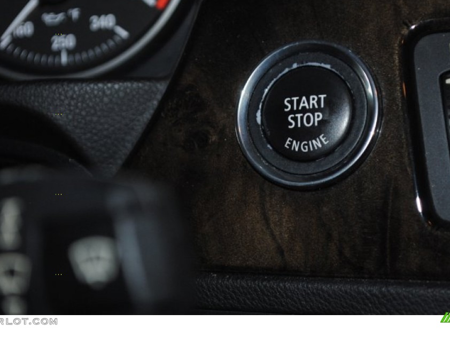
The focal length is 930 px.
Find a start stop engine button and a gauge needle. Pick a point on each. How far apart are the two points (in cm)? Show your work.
Start stop engine button: pixel (308, 115), depth ≈ 26.3 cm
Gauge needle: pixel (18, 21), depth ≈ 29.0 cm
Difference across the image ≈ 9.3 cm
Depth difference = 29.0 - 26.3 = 2.7 cm
Distance = √(difference across the image² + depth difference²) = √(9.3² + 2.7²) = 9.7 cm
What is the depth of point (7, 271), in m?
0.20
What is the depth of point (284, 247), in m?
0.27
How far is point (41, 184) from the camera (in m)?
0.20
